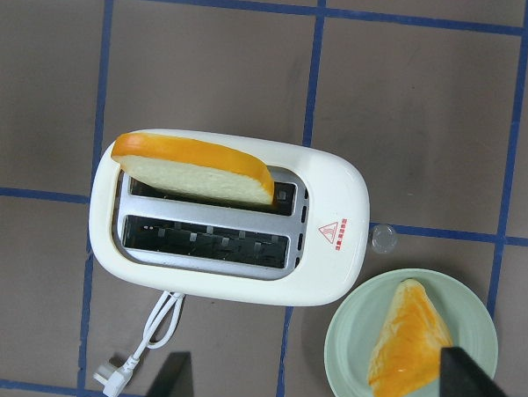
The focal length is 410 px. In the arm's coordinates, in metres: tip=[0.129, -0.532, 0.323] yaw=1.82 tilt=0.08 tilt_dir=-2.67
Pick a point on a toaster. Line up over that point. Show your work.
Toaster: at (228, 219)
Spot straight below the gripper: (303, 283)
Offset right in the picture ≈ -0.058 m
Offset up in the picture ≈ 0.051 m
Picture right, in the arm's axes = (cos(yaw), sin(yaw)) = (cos(1.82), sin(1.82)) = (-0.247, 0.969)
Picture up, in the arm's axes = (-sin(yaw), cos(yaw)) = (-0.969, -0.247)
Move = offset right * picture right + offset up * picture up = -0.058 * (-0.247, 0.969) + 0.051 * (-0.969, -0.247) = (-0.035, -0.069) m
Target = tip + move = (0.129, -0.532) + (-0.035, -0.069) = (0.094, -0.601) m
Length of the move = sqrt((-0.035)^2 + (-0.069)^2) = 0.077 m
Already lined up (within 0.02 m)? 0.077 >= 0.02, so no
